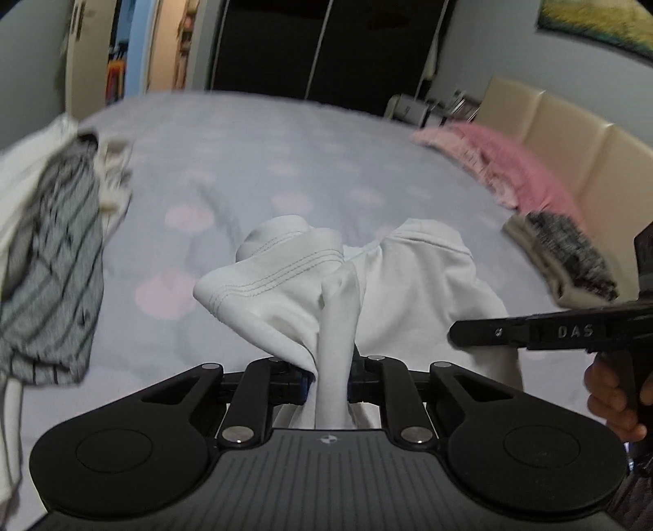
- From the camera's point of view, is point <484, 195> or point <282, 365> farther away?
- point <484, 195>
- Looking at this photo, what's the depth of point <572, 145>?
- 38 in
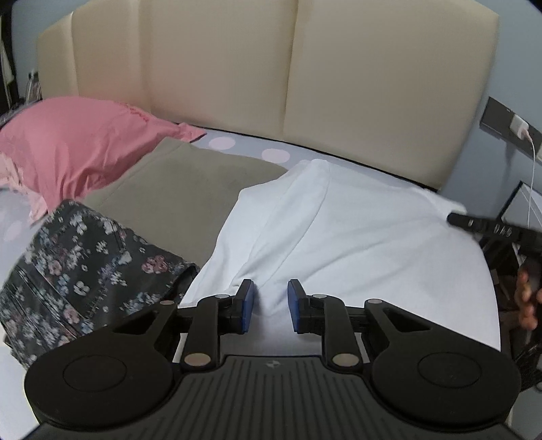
- From the camera's point of view, is point <127, 39> or point <328, 73> farther away?
- point <127, 39>
- Looking at this photo, what's the depth of point <75, 255>?
- 8 in
